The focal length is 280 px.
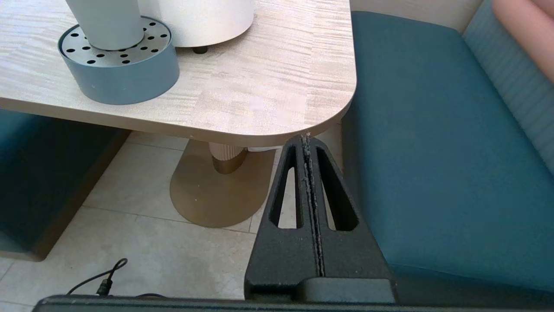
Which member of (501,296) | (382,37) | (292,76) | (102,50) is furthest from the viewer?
(382,37)

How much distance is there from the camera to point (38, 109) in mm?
315

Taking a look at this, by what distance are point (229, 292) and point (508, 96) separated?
1.07 metres

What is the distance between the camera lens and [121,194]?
3.419 ft

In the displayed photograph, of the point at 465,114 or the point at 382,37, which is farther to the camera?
the point at 382,37

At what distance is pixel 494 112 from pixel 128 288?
3.928 ft

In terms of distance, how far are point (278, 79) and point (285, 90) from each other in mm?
25

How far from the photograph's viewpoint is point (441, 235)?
0.54 meters

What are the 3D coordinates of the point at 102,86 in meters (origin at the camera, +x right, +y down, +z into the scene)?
(-0.181, -0.074, 0.292)

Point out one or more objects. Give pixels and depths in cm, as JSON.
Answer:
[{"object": "gold pedestal", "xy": [216, 186], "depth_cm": 107.9}, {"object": "drip tray", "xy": [119, 65], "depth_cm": 28.3}]

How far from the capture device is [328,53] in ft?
1.38

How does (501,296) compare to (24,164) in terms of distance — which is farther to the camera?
(24,164)

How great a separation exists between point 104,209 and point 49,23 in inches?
30.20

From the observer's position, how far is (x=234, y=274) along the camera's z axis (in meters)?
0.89

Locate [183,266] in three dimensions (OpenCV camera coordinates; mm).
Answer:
(-295, 352, 894)

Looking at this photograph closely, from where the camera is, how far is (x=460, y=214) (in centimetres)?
56.9

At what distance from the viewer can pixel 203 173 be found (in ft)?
3.65

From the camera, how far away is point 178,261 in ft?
2.97
